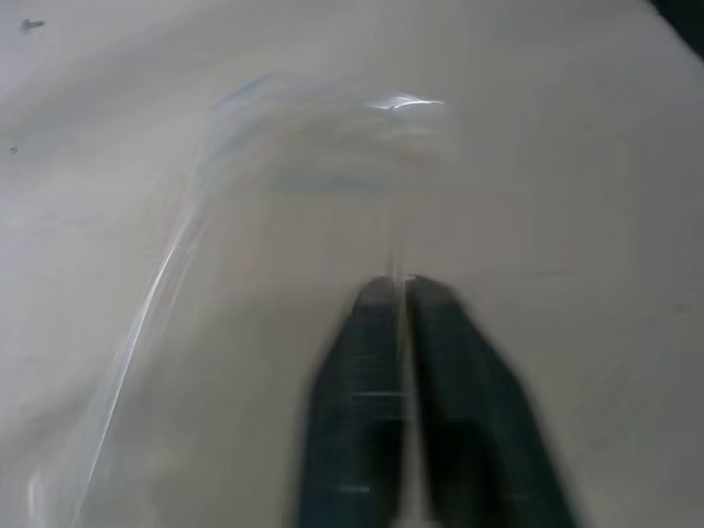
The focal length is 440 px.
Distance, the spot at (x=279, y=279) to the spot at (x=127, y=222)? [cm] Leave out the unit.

5.1

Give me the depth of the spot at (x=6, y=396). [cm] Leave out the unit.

10.9

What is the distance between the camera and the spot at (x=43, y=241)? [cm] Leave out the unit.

12.1

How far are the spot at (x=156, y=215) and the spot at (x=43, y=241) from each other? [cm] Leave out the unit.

3.4

